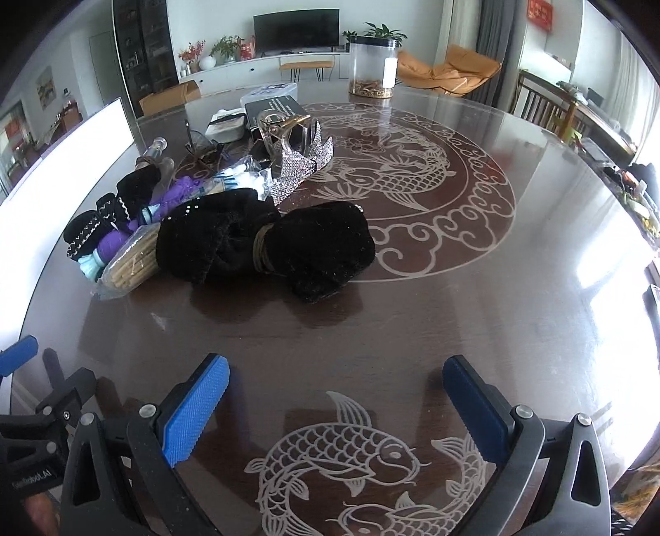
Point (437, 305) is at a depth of 0.130 m.
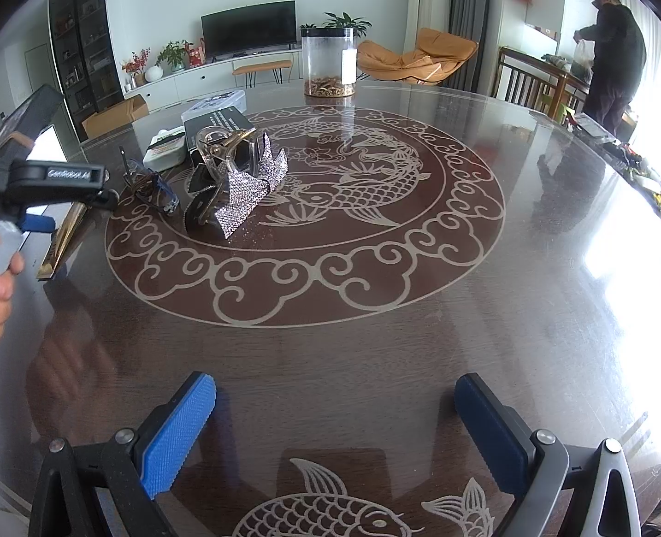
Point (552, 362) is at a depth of 0.108 m.
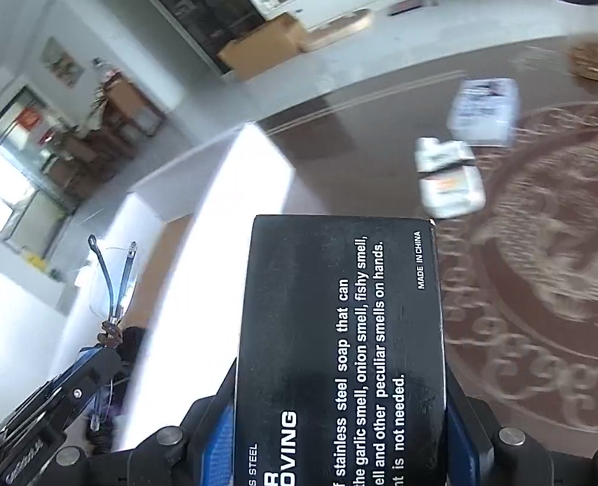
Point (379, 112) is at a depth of 0.494 m.
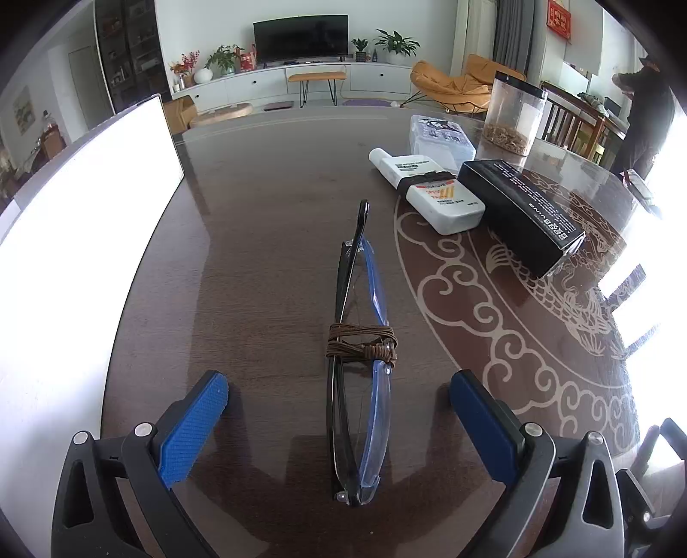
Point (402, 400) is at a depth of 0.108 m.
